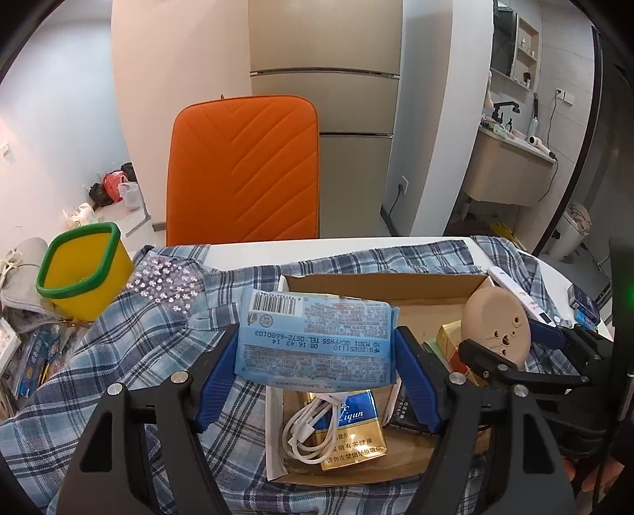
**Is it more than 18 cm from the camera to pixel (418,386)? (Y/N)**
N.

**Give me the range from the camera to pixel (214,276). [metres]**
I'd estimate 0.278 m.

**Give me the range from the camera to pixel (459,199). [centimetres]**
About 158.7 cm.

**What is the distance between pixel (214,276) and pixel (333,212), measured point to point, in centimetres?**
Around 82.8 cm.

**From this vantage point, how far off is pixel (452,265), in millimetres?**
Pixel (452,265) sits about 314 mm away.

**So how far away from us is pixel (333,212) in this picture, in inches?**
Depth: 41.1 in.

